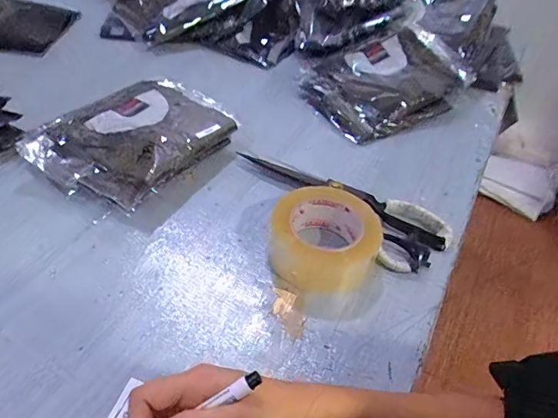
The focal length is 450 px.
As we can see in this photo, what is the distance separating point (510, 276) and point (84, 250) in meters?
1.33

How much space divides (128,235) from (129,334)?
128mm

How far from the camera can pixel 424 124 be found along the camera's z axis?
717mm

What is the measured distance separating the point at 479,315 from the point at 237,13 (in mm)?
1067

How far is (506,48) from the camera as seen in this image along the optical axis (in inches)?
34.57

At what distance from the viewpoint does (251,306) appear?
1.510ft

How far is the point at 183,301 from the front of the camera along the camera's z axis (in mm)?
456

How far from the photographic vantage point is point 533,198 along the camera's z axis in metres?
1.57

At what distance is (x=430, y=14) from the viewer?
0.79 meters

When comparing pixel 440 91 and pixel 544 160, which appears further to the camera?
pixel 544 160

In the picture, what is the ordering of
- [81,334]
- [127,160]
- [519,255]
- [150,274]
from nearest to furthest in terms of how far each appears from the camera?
[81,334] → [150,274] → [127,160] → [519,255]

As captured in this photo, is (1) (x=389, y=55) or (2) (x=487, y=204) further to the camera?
(2) (x=487, y=204)

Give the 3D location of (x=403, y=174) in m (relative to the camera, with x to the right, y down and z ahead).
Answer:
(0.209, -0.059, 0.749)

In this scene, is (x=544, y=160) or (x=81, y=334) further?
(x=544, y=160)

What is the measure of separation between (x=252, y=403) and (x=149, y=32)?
31.87 inches

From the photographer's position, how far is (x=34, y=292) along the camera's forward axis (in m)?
0.45

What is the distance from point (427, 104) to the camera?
2.383 feet

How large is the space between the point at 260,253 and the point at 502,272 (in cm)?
117.2

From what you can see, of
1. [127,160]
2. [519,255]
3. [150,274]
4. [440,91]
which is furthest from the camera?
[519,255]

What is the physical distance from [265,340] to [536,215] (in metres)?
1.53

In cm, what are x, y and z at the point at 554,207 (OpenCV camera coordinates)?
(97.6, -0.4, 158.6)

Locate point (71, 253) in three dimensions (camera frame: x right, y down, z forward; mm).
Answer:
(-228, 49, 490)

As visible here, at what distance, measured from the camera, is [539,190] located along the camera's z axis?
1.57 meters
